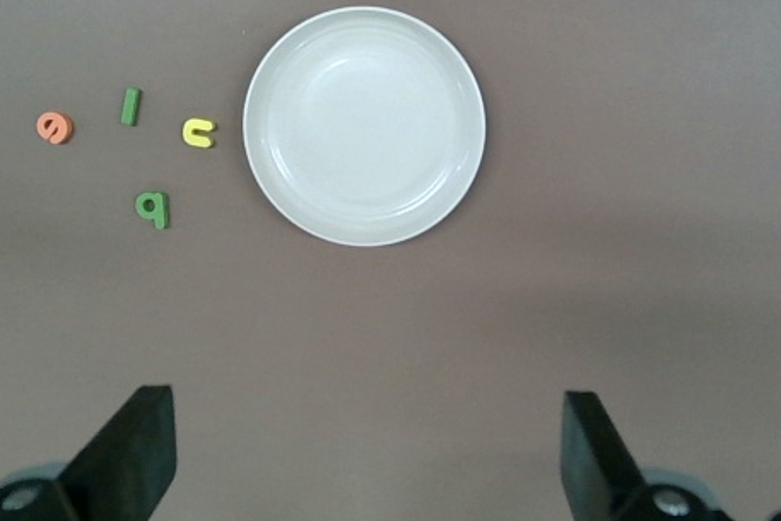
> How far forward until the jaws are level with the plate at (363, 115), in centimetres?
I'd say 40.5 centimetres.
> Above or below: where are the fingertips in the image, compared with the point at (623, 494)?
The fingertips appear above the point at (623, 494) in the image.
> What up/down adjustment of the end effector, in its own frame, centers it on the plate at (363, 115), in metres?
Move 0.055 metres up.
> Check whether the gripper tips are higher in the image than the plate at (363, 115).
No.
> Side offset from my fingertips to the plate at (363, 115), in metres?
From here, 0.032 metres to the left.
